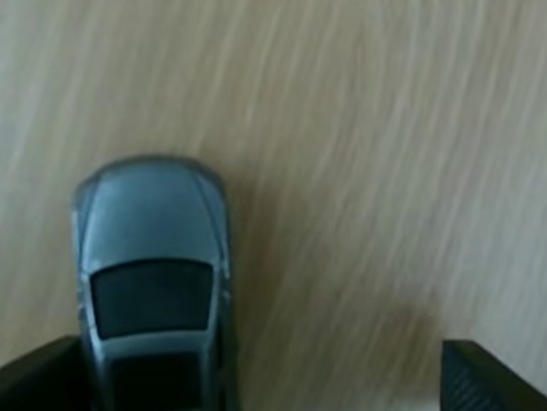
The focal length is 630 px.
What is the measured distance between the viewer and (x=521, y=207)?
11.9cm

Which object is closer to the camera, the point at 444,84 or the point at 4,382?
the point at 4,382

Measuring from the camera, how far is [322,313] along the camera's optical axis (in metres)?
0.121

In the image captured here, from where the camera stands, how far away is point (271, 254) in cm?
12.0

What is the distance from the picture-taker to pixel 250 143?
0.117m

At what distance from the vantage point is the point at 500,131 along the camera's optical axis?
117mm

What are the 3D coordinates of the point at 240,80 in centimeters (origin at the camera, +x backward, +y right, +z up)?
(-11.5, -0.6, 2.3)

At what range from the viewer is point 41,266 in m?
0.120

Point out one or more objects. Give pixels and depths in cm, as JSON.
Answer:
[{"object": "car", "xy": [159, 340], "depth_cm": 10.9}]

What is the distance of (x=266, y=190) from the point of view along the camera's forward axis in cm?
11.8

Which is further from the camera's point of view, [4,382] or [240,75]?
[240,75]

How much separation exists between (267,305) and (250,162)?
0.027 meters

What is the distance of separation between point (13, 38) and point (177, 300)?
0.054 metres

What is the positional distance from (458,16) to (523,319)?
61mm

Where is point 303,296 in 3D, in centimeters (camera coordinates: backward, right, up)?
(-12.1, 0.6, -1.7)

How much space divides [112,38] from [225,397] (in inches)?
2.62

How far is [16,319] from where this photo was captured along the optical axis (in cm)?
12.1
